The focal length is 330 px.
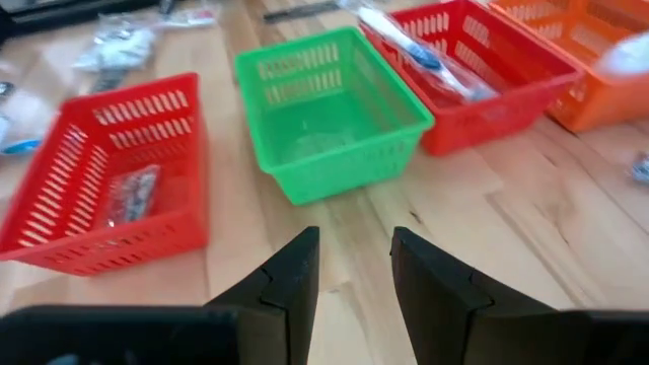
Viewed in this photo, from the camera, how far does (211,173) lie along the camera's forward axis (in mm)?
275

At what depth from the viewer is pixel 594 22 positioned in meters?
0.315

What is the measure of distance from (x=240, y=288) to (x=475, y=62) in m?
0.334

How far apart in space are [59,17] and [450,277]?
0.685 meters

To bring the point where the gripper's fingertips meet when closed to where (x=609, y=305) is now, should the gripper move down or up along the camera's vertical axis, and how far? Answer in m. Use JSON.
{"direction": "down", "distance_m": 0.049}

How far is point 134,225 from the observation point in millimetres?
182

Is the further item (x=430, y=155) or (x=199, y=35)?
(x=199, y=35)

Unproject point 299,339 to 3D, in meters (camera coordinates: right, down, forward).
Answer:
(-0.006, 0.034, 0.071)

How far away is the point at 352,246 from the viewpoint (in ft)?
0.720

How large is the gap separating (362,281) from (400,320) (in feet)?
0.103

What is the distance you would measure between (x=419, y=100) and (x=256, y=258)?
15.1 cm

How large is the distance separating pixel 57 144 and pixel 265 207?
16.0 centimetres

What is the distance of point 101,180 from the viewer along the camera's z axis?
27.2cm

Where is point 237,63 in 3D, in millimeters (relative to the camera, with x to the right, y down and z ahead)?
(-74, -102, 278)

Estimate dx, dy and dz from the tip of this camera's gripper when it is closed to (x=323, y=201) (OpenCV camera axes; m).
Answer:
(-0.012, -0.006, 0.137)

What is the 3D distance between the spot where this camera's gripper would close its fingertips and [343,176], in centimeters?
11.8

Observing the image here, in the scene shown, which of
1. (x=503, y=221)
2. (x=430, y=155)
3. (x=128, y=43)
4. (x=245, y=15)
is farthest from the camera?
(x=245, y=15)

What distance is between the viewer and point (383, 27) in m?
0.287

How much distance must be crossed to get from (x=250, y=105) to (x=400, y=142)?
0.108 m

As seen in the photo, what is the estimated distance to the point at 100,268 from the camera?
214mm

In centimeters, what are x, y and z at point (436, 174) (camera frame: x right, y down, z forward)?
(8.5, -0.7, 25.1)

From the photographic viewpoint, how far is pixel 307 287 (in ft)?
0.258

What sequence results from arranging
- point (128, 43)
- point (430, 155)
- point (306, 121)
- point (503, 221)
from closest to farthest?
point (503, 221) < point (430, 155) < point (306, 121) < point (128, 43)

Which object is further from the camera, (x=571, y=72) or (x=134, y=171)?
(x=134, y=171)

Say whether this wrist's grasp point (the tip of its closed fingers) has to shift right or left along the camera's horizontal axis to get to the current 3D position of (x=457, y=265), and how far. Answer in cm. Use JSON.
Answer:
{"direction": "right", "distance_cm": 2.0}

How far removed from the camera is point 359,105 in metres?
0.307

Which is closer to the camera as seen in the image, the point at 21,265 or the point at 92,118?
the point at 21,265
